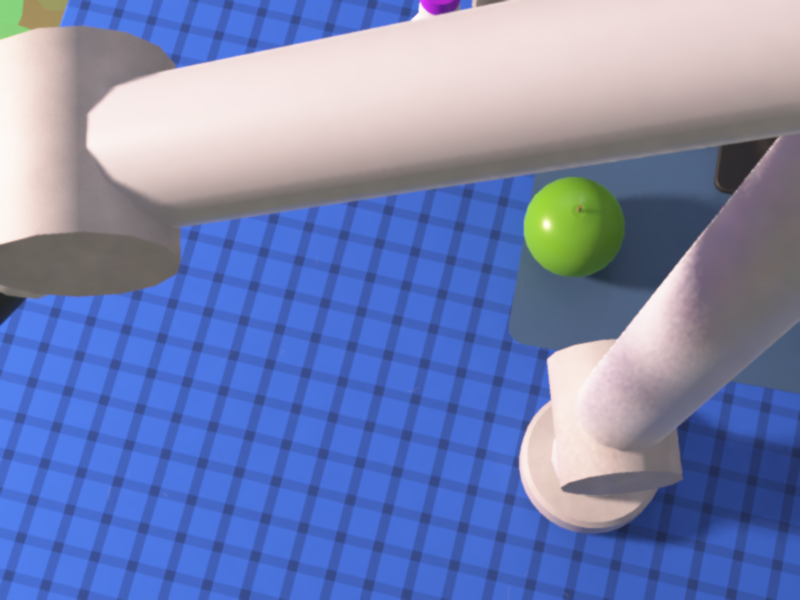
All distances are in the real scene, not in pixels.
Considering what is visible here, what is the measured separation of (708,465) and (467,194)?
29.9cm

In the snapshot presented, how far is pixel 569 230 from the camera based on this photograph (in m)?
1.209

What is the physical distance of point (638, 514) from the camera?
3.949 feet

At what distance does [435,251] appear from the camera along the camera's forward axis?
4.207ft

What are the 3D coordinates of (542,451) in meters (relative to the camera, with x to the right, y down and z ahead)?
(0.111, 0.118, 1.196)

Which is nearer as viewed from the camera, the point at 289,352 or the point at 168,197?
the point at 168,197

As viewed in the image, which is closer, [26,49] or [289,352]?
[26,49]

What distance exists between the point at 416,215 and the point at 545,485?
0.258 m

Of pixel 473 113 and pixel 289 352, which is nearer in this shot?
pixel 473 113

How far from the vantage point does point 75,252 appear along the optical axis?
635 millimetres

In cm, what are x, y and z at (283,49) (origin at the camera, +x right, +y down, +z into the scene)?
(-4.6, -9.9, 60.8)

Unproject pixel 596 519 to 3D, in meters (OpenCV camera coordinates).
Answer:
(0.151, 0.168, 1.179)

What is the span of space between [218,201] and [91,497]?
662 millimetres

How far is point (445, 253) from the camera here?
4.205 feet

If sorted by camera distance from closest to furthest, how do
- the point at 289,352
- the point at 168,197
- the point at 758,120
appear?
the point at 758,120 < the point at 168,197 < the point at 289,352

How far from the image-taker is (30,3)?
2.280 meters

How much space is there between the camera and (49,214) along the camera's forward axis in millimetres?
614

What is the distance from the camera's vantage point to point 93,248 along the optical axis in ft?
2.072

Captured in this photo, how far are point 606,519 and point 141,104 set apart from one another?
668 millimetres

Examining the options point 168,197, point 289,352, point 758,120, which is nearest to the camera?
point 758,120

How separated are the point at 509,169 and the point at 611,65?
2.39 inches

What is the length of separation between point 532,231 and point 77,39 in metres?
0.639

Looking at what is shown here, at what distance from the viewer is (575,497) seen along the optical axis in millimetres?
1185
